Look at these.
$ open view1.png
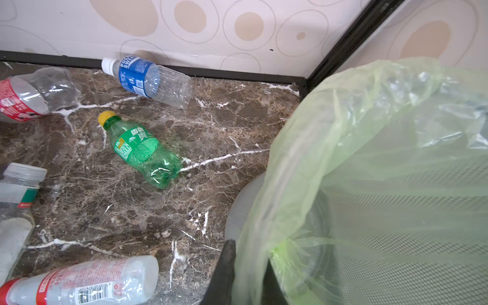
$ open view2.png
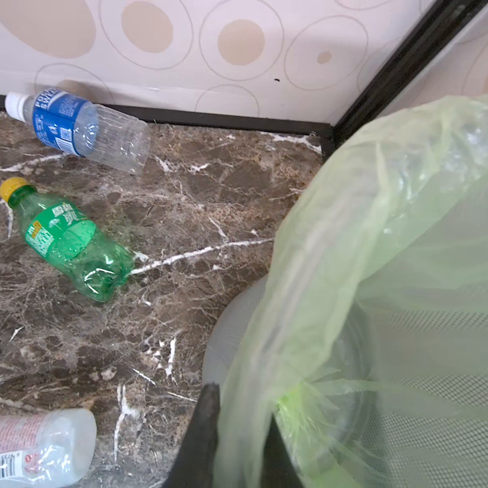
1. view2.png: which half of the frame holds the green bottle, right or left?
left
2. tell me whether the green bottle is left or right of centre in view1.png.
left
